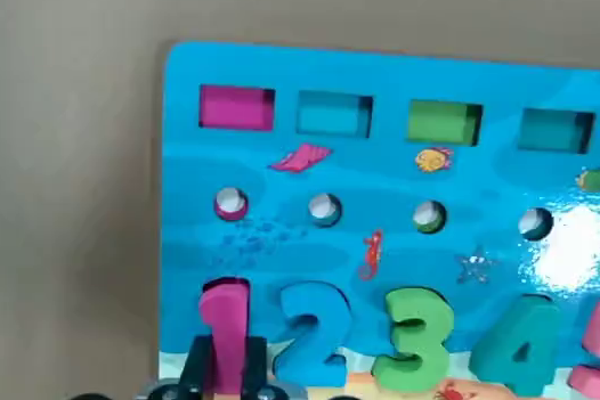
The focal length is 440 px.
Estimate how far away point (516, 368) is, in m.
0.158
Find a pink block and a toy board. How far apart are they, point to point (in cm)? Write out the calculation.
Pink block: at (224, 302), depth ≈ 14.6 cm
Toy board: at (398, 217), depth ≈ 15.2 cm
Gap in the image plane ≈ 6.6 cm
Depth gap = 15.2 - 14.6 = 0.6 cm
Total distance = √(gap in the image plane² + depth gap²) = √(6.6² + 0.6²) = 6.6 cm
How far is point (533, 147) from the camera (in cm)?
15.0
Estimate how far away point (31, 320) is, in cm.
16.4
